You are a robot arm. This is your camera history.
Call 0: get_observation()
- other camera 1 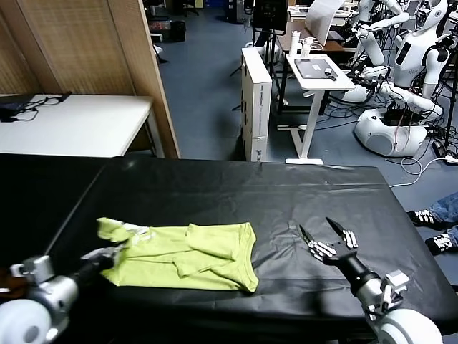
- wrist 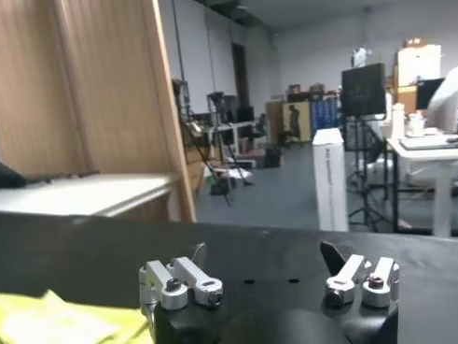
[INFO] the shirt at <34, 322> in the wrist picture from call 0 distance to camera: 39 centimetres
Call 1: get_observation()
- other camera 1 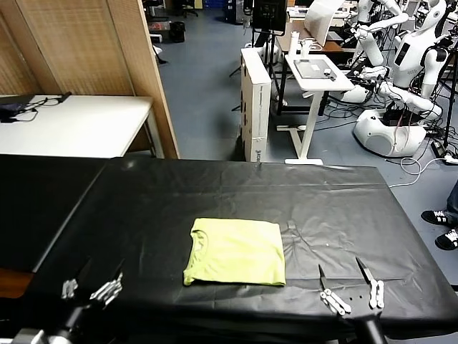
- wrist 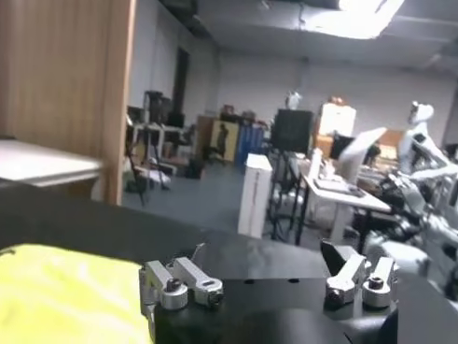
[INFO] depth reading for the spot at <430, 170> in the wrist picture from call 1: 240 centimetres
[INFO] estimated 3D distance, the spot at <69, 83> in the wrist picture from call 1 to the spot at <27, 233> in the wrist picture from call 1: 134 centimetres
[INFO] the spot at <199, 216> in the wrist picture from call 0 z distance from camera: 333 centimetres
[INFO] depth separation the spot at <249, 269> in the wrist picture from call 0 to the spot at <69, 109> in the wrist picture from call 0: 179 centimetres
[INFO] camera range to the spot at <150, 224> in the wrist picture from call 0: 78 centimetres
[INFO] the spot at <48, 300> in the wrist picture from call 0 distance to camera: 44 centimetres
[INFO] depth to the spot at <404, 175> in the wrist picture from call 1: 255 centimetres
